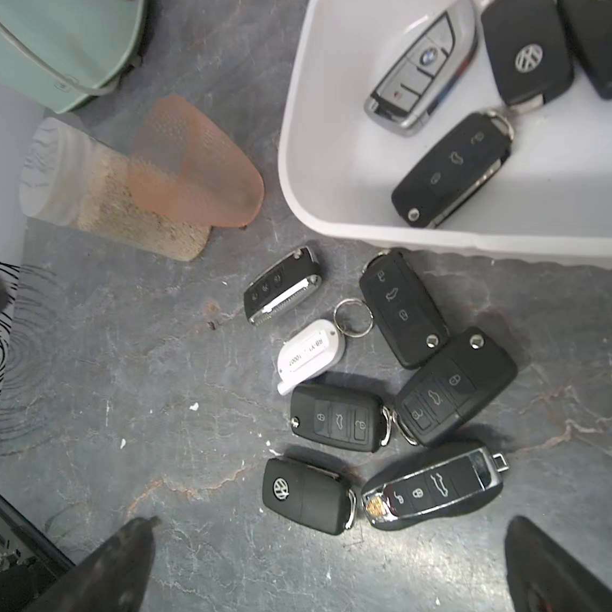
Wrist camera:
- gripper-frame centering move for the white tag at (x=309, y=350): left: 0.6 in and down: 1.5 in
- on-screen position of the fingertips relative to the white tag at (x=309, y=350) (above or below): below
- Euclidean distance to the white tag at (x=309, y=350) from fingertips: 5.9 in
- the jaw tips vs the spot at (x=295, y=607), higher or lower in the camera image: higher
